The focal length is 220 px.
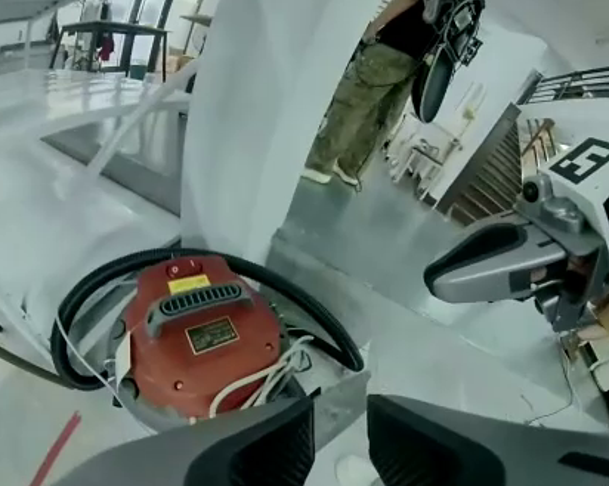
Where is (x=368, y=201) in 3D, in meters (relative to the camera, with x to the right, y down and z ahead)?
(0.430, -0.292, 1.501)

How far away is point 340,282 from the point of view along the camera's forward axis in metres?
0.76

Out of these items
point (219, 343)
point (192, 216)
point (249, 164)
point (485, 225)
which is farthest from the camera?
point (192, 216)

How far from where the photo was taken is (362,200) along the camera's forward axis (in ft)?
4.86

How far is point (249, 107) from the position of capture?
408 millimetres

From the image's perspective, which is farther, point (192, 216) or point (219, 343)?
point (192, 216)

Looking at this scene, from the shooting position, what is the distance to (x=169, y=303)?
0.841 feet

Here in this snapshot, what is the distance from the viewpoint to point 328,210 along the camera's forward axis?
1116 millimetres

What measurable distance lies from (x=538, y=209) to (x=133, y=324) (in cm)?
46.7

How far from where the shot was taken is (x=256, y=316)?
1.091ft

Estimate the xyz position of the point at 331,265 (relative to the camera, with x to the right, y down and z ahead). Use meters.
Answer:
(0.093, 0.074, 0.759)

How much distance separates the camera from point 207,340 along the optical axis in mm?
274

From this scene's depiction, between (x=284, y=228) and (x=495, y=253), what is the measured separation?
72.9 cm

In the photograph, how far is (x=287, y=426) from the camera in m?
0.06

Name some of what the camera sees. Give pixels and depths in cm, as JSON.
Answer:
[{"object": "red drum vacuum cleaner", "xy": [195, 339], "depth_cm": 27.0}]

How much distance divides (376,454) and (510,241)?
19.7cm

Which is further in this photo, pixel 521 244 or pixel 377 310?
pixel 377 310

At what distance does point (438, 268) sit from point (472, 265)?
31 millimetres
